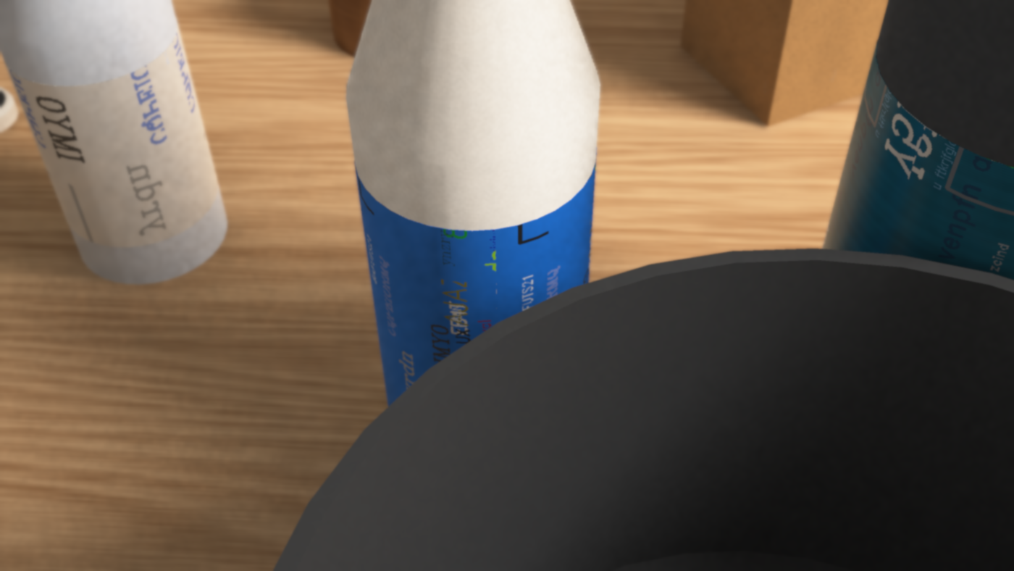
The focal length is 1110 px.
From the lens, pixel x=562, y=413 is about 205 millimetres away.
As far as I can tell, pixel x=461, y=101 is 189 millimetres from the camera.
Measured from the camera, pixel x=215, y=192 is 328 millimetres away.
